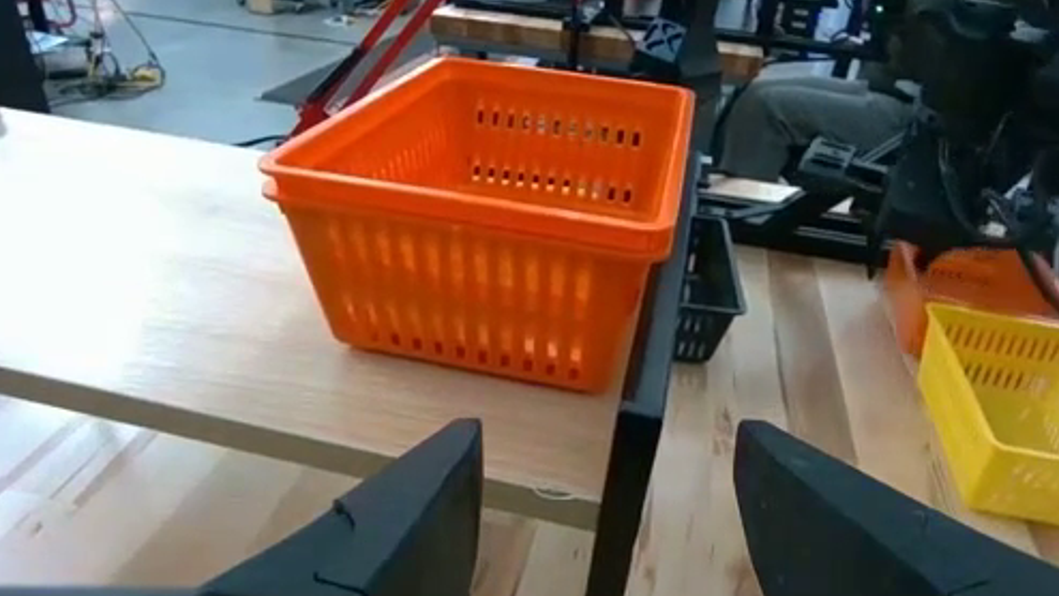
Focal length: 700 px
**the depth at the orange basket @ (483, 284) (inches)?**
I'd say 7.9in.

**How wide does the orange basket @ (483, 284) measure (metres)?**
Maybe 0.114m.

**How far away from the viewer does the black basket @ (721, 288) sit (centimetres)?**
51.9cm from the camera.

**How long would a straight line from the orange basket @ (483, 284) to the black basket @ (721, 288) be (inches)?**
Close to 13.8in.

